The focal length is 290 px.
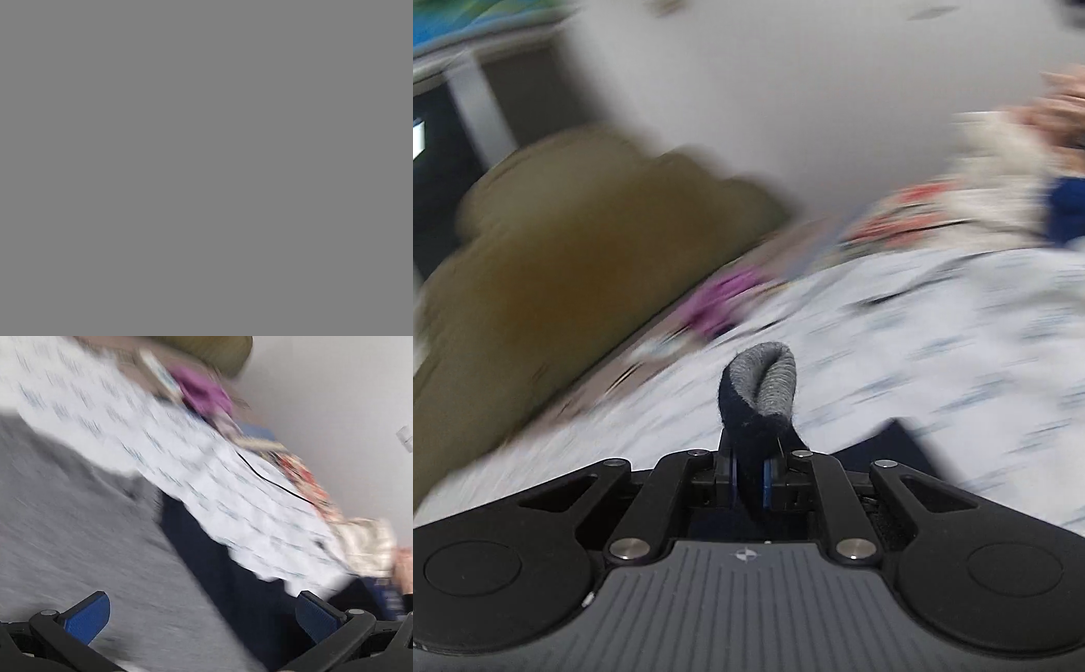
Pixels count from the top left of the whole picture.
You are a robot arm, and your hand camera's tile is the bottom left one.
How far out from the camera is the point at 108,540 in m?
0.218

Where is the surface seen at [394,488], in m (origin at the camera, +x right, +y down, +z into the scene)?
(1.254, -0.131, 1.630)

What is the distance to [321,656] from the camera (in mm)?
65

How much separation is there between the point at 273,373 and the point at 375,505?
3.704ft

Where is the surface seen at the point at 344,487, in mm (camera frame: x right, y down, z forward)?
(921, -124, 1761)

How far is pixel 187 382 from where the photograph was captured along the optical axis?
0.812 m

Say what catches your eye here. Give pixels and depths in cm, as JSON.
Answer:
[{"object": "white patterned sheet", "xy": [53, 384], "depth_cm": 30.0}, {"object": "grey garment", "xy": [34, 508], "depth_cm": 18.4}]

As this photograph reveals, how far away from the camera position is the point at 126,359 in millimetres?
690

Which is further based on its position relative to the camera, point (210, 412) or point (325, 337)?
point (325, 337)

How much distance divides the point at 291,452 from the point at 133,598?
5.915 ft

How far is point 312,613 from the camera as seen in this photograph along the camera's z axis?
4.44 inches

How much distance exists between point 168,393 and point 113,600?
61.2 cm

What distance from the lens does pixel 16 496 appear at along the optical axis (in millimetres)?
178

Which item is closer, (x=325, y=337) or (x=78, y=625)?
(x=78, y=625)

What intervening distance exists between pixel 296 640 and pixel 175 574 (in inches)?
6.88

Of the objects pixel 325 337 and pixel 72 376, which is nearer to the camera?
pixel 72 376

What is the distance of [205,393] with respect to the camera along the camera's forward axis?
0.805 m

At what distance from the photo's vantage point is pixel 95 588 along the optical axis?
18.2 centimetres
